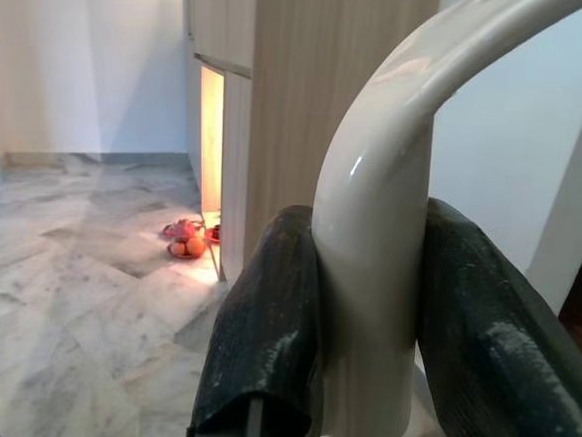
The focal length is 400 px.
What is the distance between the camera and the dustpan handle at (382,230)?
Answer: About 67 mm.
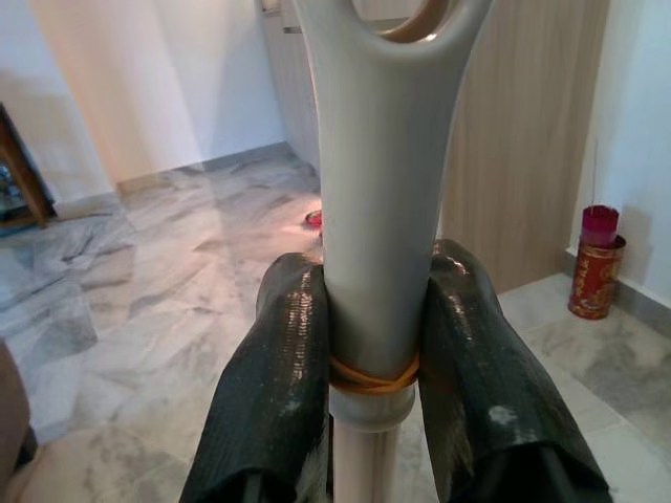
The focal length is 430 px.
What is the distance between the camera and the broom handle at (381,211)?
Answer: About 67 mm.
